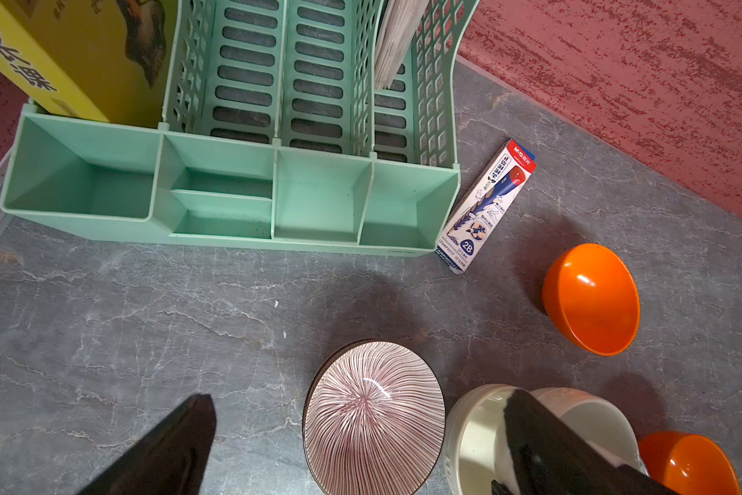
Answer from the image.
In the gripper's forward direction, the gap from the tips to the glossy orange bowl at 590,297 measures 23 centimeters.
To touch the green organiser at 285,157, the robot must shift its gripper 6 centimeters left, 3 centimeters up and 19 centimeters forward.
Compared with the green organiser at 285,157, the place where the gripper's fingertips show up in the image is lower.
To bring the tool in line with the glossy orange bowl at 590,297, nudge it right.
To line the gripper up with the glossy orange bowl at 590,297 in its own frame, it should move 28 centimeters right and 14 centimeters down.
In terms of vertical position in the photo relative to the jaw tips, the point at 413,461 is further down.
